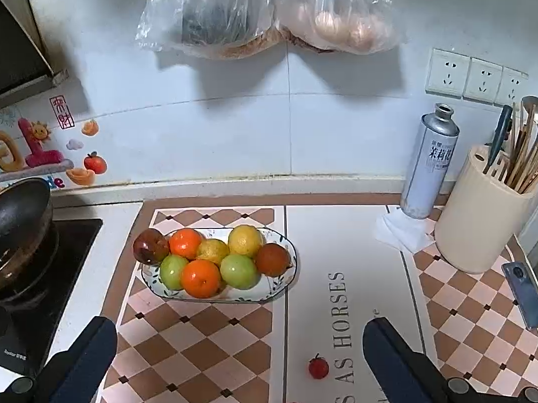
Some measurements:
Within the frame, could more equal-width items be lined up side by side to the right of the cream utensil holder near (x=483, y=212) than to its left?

no

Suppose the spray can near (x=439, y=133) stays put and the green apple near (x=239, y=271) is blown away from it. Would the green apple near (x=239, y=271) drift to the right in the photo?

no

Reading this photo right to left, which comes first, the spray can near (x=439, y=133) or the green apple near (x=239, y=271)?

the spray can

